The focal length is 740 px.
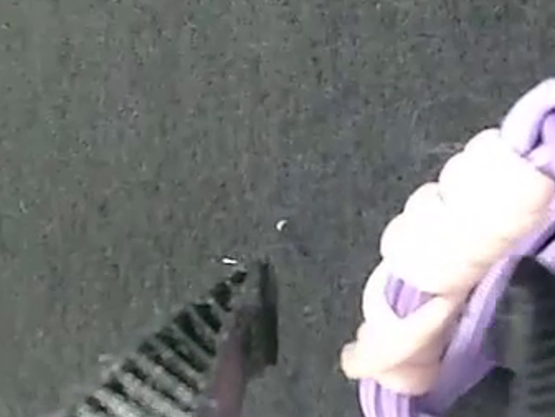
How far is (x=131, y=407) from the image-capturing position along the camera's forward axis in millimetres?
99

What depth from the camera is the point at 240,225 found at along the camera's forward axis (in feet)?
0.666

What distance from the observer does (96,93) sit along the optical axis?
0.796 ft

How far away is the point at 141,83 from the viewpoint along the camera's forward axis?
0.762ft

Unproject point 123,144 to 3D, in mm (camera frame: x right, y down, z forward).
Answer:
(-47, -19, 233)

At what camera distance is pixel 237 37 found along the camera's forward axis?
213 mm

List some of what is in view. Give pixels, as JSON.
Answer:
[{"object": "pale knotted cord", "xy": [469, 247]}]

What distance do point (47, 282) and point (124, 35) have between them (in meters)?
0.081

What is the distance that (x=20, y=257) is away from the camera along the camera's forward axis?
25.2 centimetres

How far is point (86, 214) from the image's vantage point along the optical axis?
0.238 m

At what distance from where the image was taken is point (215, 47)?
0.712 feet

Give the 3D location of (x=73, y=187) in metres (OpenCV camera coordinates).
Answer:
(-0.064, -0.007, 0.243)
